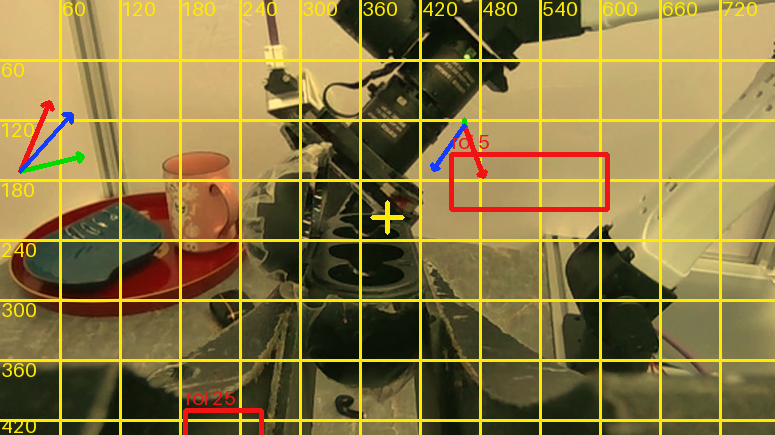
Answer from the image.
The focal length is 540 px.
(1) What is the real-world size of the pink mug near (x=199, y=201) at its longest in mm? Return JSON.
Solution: {"result_mm": 139}
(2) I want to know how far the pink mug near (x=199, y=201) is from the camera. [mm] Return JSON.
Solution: {"result_mm": 693}
